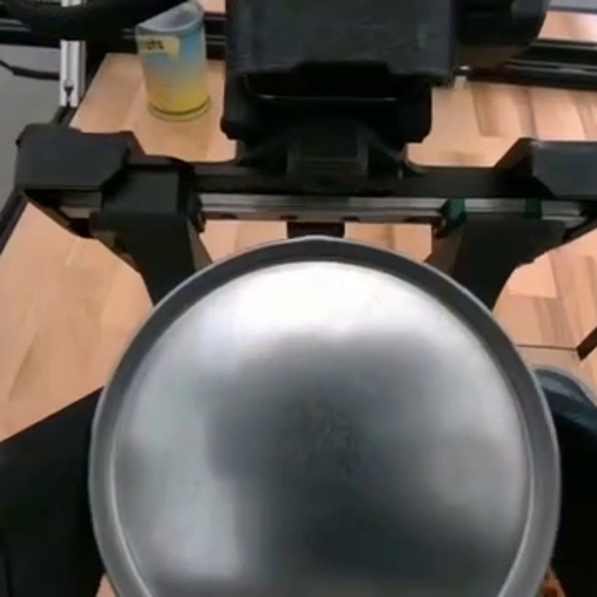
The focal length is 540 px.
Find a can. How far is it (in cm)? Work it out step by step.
Position in the image: (169, 35)
Endpoints: (141, 64), (206, 59)
Size in pixels = √((206 - 141)² + (64 - 59)²) = 65 px
Real size ≈ 6.3 cm
Depth = focal length · real size / size in pixels = 540 · 6.3 / 65 = 52.3 cm
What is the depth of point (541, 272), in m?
0.46
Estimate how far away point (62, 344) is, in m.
0.40
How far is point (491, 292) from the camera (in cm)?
17.3
